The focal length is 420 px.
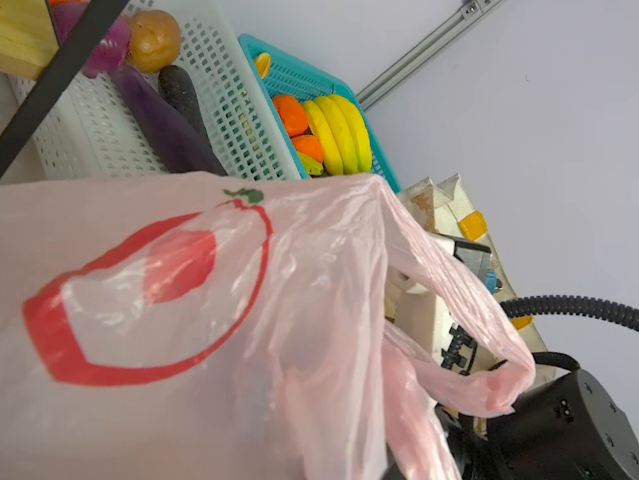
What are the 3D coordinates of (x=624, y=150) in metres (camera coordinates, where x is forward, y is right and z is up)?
(0.684, 0.507, 0.139)

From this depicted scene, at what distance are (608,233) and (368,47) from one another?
528 millimetres

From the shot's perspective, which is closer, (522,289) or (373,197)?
(373,197)

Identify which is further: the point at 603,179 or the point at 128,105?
the point at 603,179

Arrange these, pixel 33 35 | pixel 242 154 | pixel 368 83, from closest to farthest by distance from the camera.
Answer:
pixel 33 35
pixel 242 154
pixel 368 83

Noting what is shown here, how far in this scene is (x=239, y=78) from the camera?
528 millimetres

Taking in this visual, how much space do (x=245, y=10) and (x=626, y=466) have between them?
2.157ft

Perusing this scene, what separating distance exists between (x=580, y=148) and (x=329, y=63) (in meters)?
0.472

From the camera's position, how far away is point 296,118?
67.9 cm

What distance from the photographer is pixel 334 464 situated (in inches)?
3.21

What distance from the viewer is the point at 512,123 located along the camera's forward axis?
77.8 cm

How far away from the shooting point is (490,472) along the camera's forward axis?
0.231 metres

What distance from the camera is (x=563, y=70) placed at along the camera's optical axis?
733 mm

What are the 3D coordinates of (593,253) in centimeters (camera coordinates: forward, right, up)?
(70.5, 47.1, -2.2)

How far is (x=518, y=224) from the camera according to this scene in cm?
77.1

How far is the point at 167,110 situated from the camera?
463 millimetres

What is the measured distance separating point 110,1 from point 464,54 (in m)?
0.779

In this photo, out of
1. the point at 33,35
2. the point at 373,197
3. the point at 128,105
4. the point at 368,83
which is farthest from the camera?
the point at 368,83

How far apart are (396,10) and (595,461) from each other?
0.729 metres

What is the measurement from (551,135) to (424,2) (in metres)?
0.318

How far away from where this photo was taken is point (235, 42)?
1.747ft

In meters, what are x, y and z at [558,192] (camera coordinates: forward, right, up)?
(0.735, 0.426, 0.078)

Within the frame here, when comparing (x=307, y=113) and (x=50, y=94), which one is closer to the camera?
(x=50, y=94)
